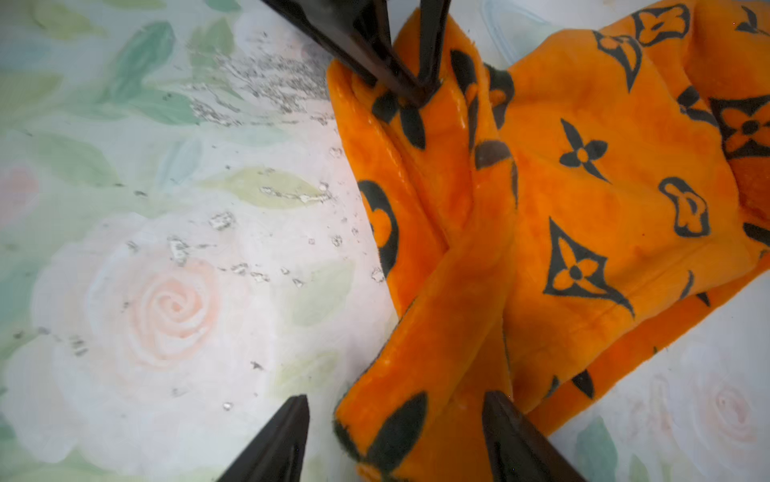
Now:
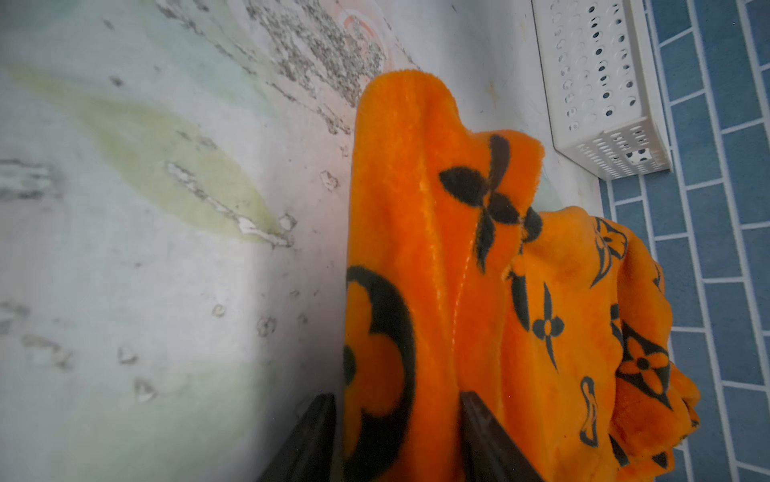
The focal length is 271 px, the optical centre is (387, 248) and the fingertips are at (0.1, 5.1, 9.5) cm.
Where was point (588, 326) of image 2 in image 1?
[650, 129]
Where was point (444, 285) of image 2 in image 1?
[401, 167]
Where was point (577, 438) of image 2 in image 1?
[670, 233]
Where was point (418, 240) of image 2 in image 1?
[378, 150]
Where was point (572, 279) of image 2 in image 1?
[595, 98]
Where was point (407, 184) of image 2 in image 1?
[361, 125]
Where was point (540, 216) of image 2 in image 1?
[507, 71]
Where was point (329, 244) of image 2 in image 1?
[352, 185]
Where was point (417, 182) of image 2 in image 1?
[366, 120]
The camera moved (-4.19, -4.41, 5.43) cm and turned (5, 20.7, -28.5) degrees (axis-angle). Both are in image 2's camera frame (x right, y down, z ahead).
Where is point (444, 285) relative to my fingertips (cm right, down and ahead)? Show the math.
Match in image 1: (401, 167)
Lens distortion: small, but non-square pixels can throw off triangulation
Depth ≈ 8.4 cm
Right of the camera = (x - centre x) · depth / focal length = (444 - 387) · 8.4 / 271 = 1.8 cm
Down from the camera = (y - centre y) · depth / focal length = (285 - 248) · 8.4 / 271 = 1.1 cm
From the fingertips = (right, down, depth) - fingertips = (1.8, 1.1, 8.4) - (0.1, 5.1, 9.5) = (1.7, -4.0, -1.1) cm
Is that point where the fingertips would close? no
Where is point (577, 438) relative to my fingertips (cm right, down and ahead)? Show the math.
Match in image 1: (670, 233)
Lens distortion: small, but non-square pixels can throw off triangulation
Depth ≈ 20.6 cm
Right of the camera ≈ 14.5 cm
Down from the camera ≈ 13.5 cm
From the fingertips = (right, down, depth) - fingertips = (14.5, 13.5, 20.6) - (0.1, 5.1, 9.5) = (14.4, 8.4, 11.1) cm
Is that point where the fingertips would close? no
